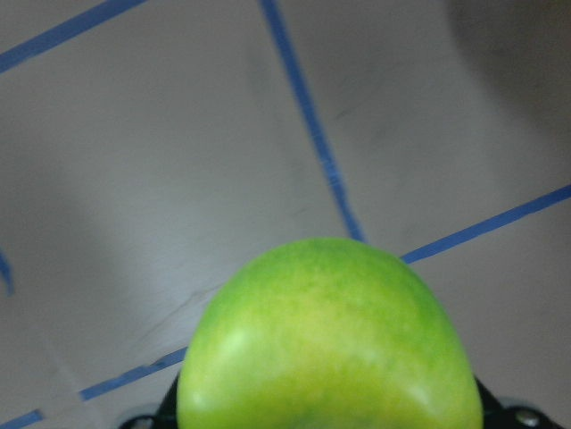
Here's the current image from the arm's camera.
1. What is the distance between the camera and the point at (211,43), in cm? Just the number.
26.7
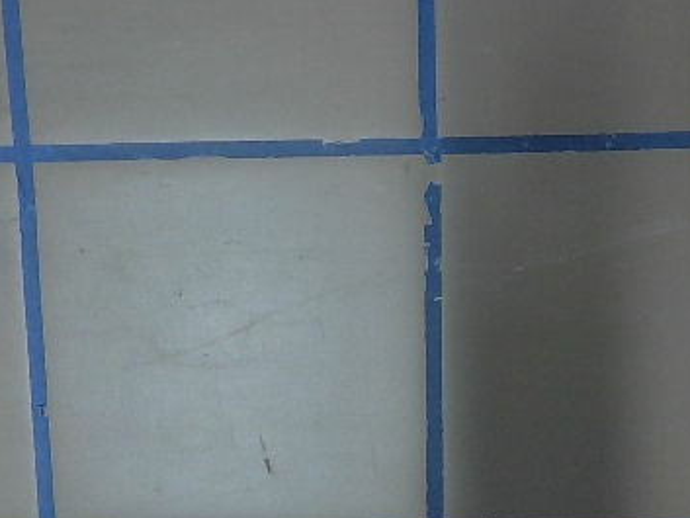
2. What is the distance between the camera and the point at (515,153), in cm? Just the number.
52.5
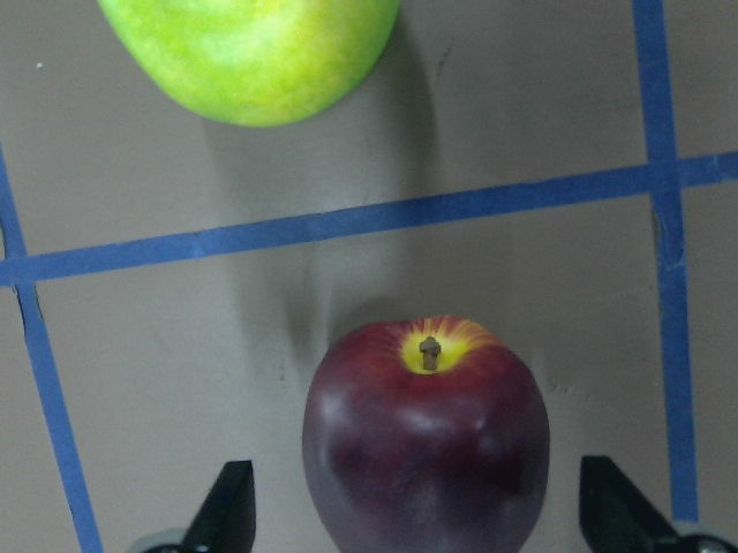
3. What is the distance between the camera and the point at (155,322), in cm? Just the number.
20.3
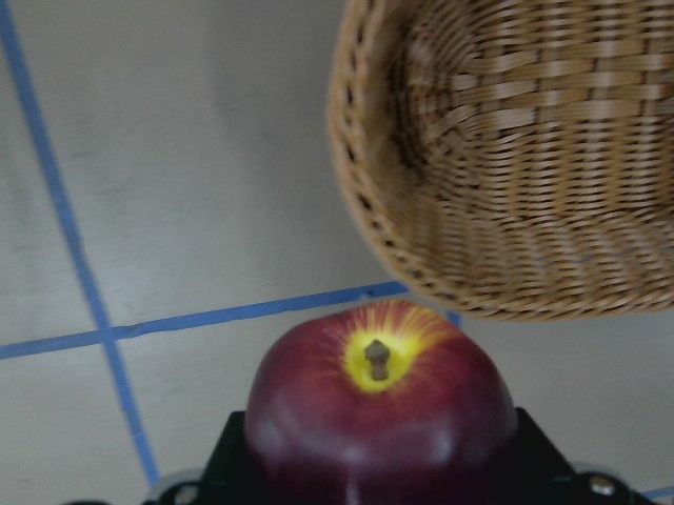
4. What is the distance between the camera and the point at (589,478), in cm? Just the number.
10.8
